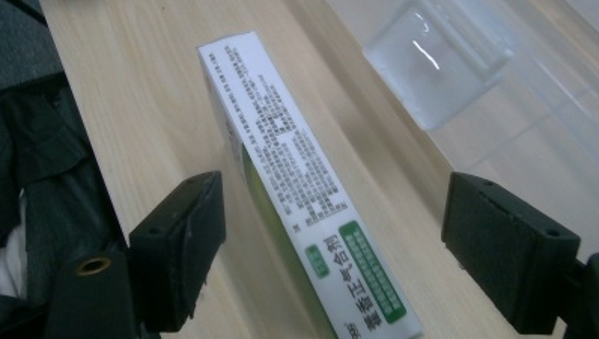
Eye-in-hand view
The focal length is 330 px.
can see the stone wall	No
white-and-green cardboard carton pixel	(309,207)
